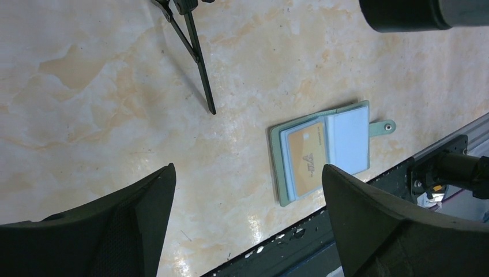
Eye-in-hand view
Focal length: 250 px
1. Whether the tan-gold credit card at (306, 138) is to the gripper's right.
yes
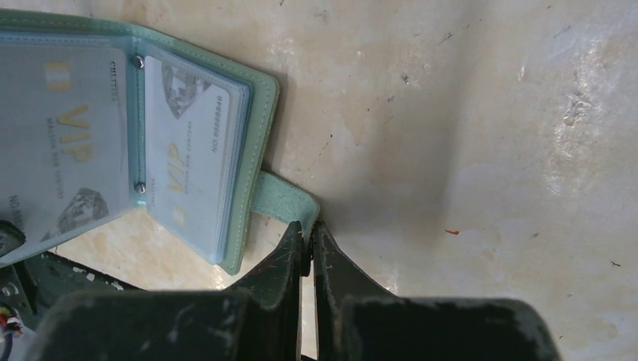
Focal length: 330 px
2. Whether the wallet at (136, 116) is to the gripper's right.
no
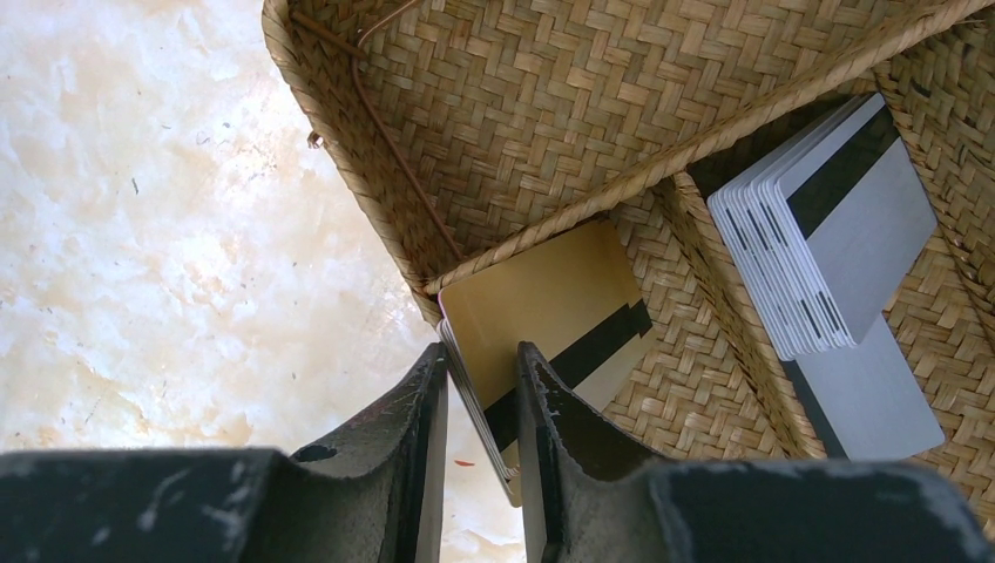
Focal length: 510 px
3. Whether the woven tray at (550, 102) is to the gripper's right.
yes
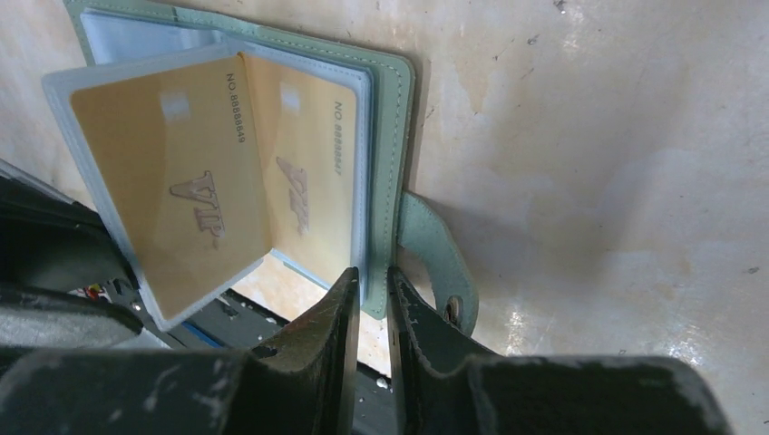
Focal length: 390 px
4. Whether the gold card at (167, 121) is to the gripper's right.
no
